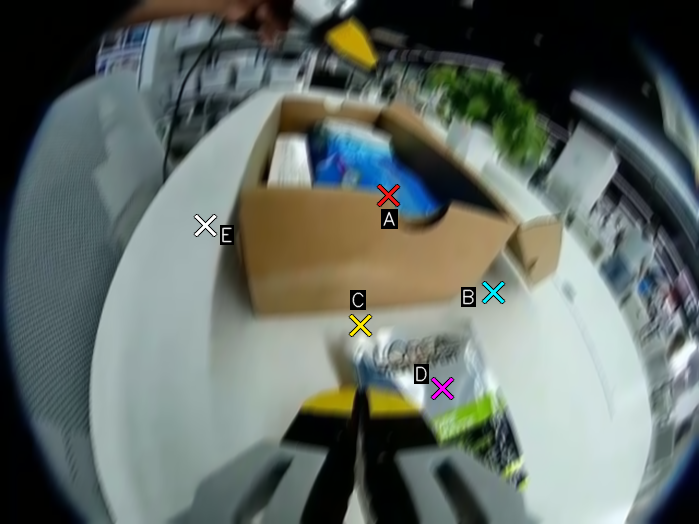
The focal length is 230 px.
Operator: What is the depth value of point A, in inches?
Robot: Around 3.4 inches.
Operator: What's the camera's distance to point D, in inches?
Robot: Around 5.1 inches.
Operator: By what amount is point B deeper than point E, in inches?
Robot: Around 1.7 inches.
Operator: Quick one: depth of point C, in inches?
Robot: Around 5.9 inches.
